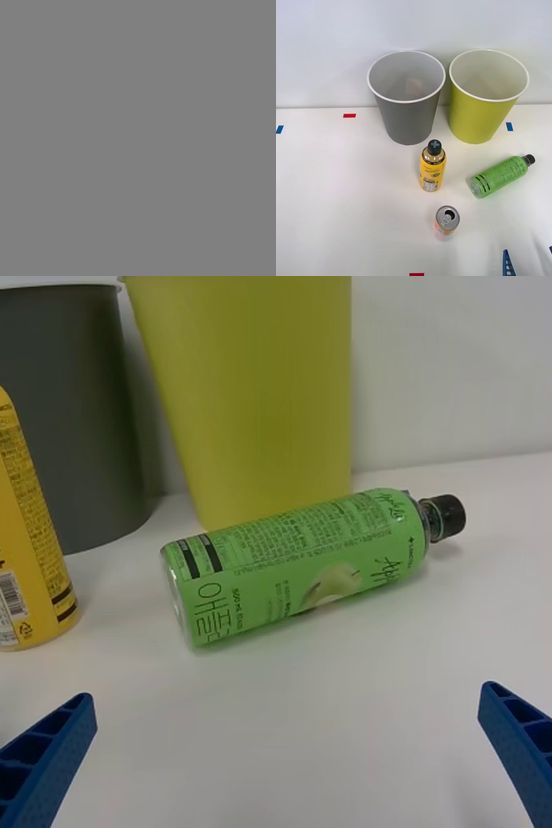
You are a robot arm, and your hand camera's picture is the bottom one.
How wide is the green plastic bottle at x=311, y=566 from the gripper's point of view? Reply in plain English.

6.1 centimeters

